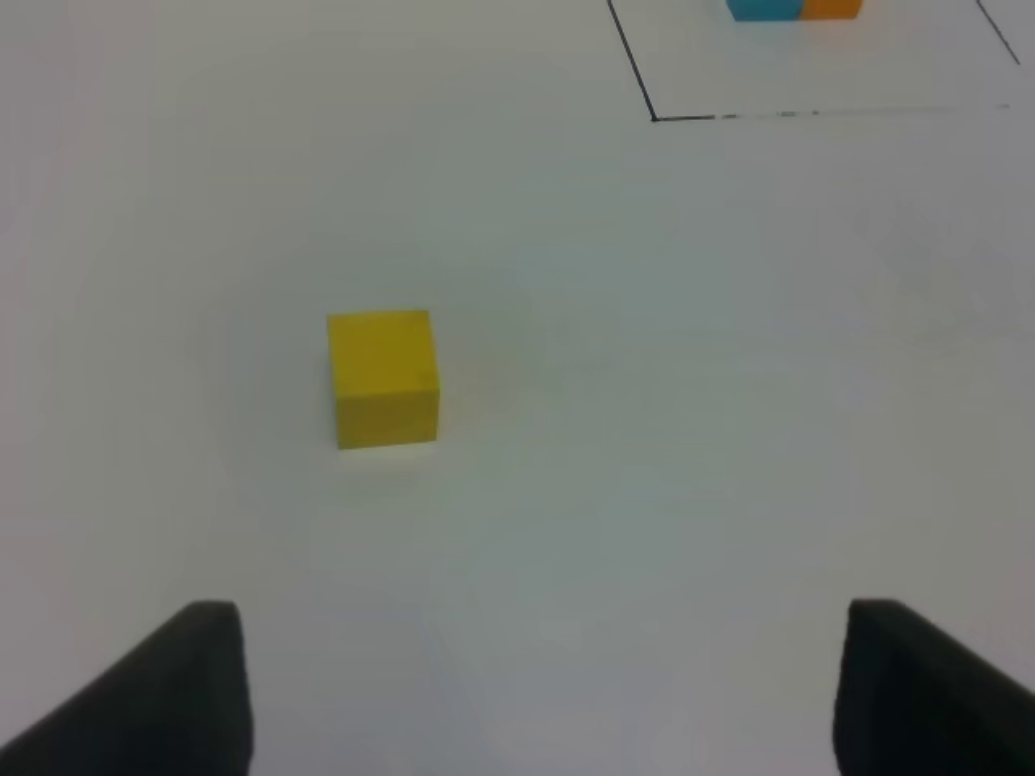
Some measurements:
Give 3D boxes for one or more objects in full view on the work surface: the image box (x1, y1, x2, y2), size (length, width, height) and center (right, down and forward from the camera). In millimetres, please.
- yellow cube: [328, 310, 440, 449], [39, 38, 40], [-53, -1, 385] mm

